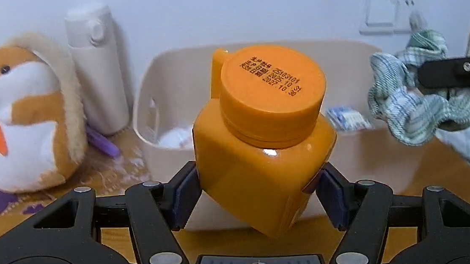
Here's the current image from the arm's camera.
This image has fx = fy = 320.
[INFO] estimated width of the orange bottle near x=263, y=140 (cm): 5.0
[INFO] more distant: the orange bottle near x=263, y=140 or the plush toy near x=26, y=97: plush toy
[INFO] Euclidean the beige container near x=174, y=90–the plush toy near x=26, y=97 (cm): 18.8
